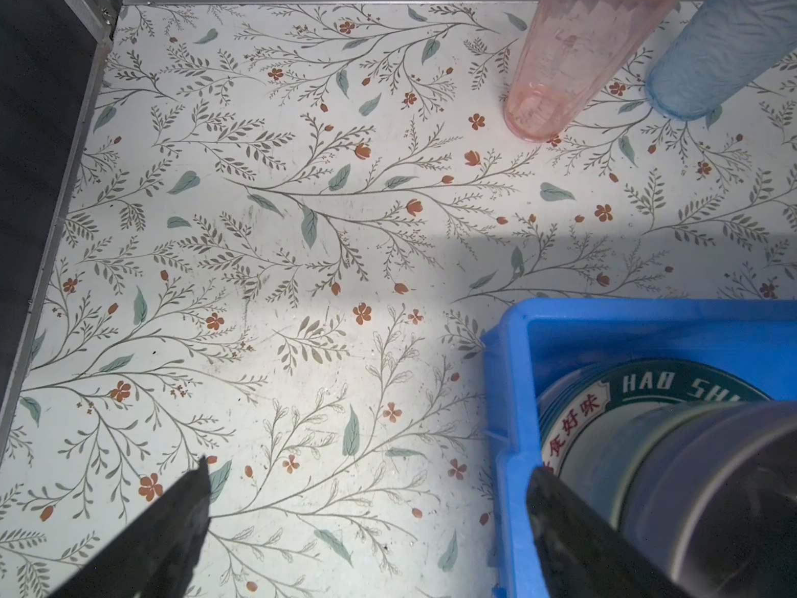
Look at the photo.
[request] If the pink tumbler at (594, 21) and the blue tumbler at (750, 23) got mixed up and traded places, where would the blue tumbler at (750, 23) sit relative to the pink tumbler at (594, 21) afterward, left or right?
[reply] left
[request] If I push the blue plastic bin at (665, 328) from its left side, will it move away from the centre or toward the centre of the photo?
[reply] away from the centre
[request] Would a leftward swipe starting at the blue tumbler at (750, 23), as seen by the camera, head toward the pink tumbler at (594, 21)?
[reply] yes
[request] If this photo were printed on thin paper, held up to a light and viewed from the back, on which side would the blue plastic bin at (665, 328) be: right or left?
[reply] left
